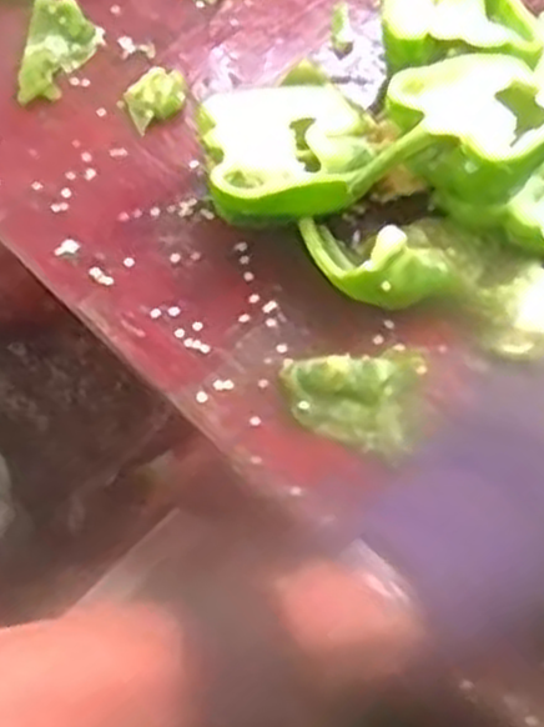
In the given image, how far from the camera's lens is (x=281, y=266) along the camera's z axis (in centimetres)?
48.5

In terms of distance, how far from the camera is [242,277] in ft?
1.591

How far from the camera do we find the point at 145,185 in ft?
1.713

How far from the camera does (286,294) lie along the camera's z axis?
1.568 feet

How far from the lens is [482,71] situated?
491mm

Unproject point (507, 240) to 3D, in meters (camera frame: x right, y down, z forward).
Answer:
(0.118, -0.061, 0.491)

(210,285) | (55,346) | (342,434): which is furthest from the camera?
(55,346)

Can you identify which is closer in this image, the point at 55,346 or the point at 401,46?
the point at 401,46

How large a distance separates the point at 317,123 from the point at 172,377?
147mm

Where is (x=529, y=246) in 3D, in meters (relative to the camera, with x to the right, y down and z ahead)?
(0.125, -0.056, 0.473)

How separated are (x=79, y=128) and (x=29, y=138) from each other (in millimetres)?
28

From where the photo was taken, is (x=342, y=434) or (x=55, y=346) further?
(x=55, y=346)

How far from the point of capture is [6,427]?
87.3 centimetres

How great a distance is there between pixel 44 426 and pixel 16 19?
0.391 m

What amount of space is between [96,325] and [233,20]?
23.6cm

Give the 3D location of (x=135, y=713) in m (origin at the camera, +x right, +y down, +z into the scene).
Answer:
(-0.038, 0.096, 0.264)

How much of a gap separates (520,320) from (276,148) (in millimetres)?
146

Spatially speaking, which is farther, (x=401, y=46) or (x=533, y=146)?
(x=401, y=46)

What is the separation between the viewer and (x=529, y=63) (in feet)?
1.658

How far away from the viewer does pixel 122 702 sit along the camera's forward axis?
0.866ft

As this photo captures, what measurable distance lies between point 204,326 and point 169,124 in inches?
5.57

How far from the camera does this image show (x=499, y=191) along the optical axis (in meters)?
0.447

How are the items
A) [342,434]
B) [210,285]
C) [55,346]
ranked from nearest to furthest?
[342,434], [210,285], [55,346]
